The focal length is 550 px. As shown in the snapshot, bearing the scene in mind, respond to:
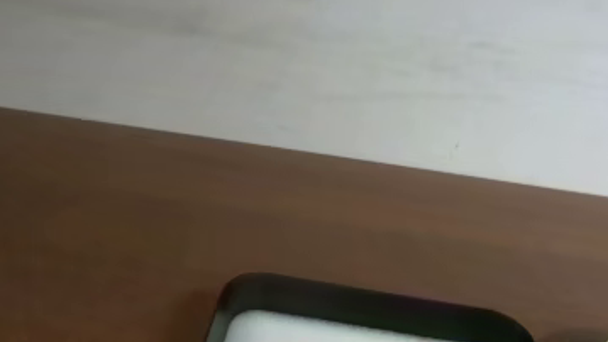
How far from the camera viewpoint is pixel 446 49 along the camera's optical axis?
54.2 cm

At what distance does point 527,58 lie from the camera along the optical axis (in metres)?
0.536

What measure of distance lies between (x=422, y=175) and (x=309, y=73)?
15.8 cm

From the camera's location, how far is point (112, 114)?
613mm

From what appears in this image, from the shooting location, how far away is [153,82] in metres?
0.592

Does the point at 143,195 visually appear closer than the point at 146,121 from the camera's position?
Yes

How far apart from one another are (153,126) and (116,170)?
10.9 centimetres

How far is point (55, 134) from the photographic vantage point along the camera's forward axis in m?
0.570

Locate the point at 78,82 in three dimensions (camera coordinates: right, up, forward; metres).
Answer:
(-0.245, 0.096, 0.602)

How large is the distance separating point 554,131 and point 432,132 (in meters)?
0.121

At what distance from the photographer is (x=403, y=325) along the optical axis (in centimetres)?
34.1

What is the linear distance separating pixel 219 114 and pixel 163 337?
1.035 feet

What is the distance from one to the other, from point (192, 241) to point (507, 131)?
1.120 ft

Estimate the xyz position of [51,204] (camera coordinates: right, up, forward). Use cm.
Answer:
(-20.7, -2.7, 44.8)

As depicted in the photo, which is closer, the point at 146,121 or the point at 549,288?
the point at 549,288

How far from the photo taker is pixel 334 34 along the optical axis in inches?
21.64

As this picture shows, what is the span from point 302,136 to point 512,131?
0.217 m

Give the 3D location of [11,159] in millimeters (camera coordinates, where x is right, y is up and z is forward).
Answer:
(-273, 10, 509)

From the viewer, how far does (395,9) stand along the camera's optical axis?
0.533 metres

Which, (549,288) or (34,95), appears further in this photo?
(34,95)

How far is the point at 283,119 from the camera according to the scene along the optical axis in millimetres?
592
